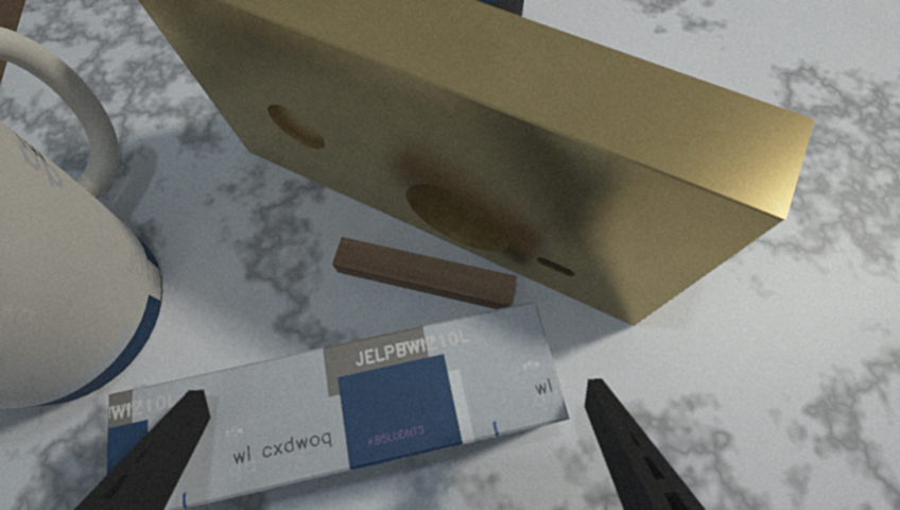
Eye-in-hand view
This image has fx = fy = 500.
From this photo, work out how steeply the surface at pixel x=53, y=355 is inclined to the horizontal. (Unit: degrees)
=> roughly 85°
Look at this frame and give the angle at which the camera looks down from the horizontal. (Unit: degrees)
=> roughly 69°
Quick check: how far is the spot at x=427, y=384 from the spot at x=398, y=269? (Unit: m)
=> roughly 0.07 m
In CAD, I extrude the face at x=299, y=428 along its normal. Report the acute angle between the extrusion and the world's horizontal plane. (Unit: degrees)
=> roughly 90°
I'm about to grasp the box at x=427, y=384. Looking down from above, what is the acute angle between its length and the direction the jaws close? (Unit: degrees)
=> roughly 10°
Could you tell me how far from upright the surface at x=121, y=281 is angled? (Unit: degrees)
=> roughly 6°
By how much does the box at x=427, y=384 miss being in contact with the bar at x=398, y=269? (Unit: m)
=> roughly 0.01 m
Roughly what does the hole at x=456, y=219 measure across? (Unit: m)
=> roughly 0.04 m
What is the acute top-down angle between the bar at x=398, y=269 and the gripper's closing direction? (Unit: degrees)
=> roughly 16°
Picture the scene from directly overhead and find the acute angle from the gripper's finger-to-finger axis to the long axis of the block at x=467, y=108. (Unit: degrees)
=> roughly 28°
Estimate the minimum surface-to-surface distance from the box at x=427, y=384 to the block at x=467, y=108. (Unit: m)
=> roughly 0.02 m
